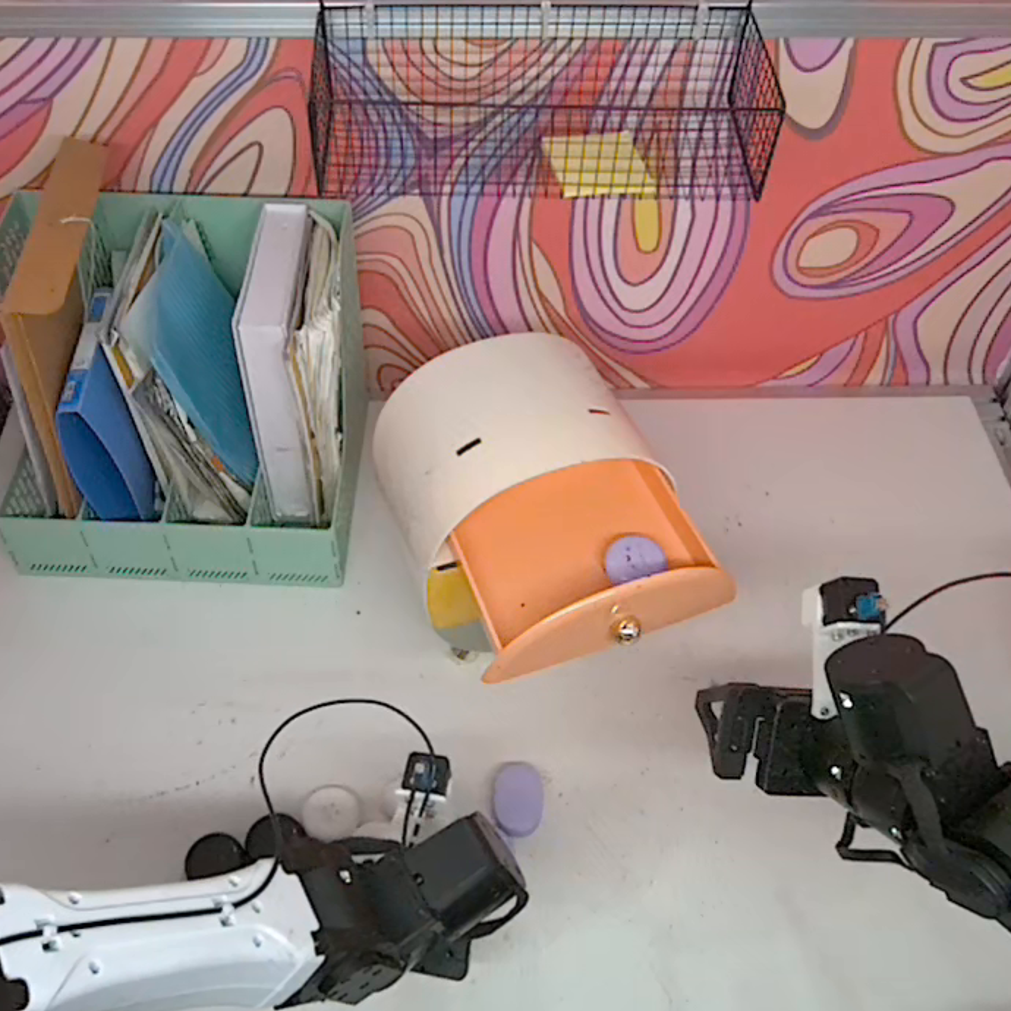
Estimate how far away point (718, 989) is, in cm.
82.6
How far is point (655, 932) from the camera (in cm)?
85.9
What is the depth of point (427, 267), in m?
1.140
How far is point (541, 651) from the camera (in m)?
0.771
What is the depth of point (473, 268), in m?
1.143
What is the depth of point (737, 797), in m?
0.930
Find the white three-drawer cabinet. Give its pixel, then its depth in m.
(459, 430), 0.921 m
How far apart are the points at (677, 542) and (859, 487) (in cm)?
37.5
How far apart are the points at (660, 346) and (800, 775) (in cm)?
62.0
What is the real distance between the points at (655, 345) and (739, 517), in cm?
22.8
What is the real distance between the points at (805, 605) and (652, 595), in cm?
10.4
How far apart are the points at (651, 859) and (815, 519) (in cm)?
41.2
